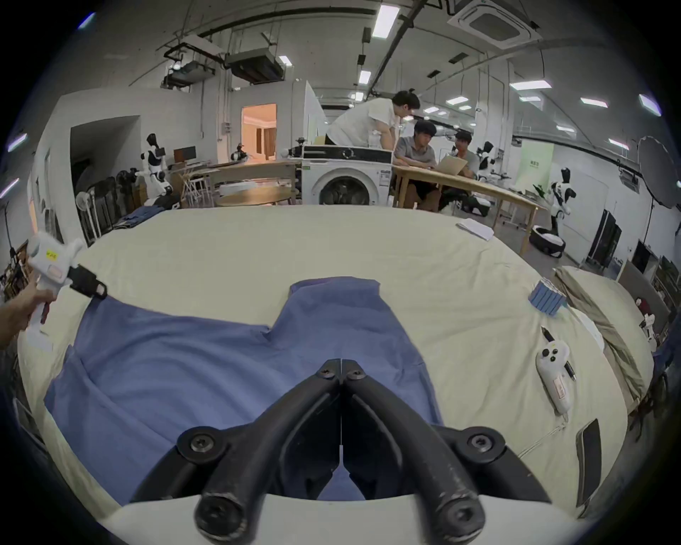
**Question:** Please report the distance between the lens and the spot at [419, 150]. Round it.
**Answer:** about 1.7 metres

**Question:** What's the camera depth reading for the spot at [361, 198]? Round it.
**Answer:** about 1.3 metres

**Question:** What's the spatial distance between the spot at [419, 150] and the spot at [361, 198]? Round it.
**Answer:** about 1.1 metres

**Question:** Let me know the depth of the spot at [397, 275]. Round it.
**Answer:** about 0.4 metres

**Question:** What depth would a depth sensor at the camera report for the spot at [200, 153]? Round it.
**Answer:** about 4.1 metres

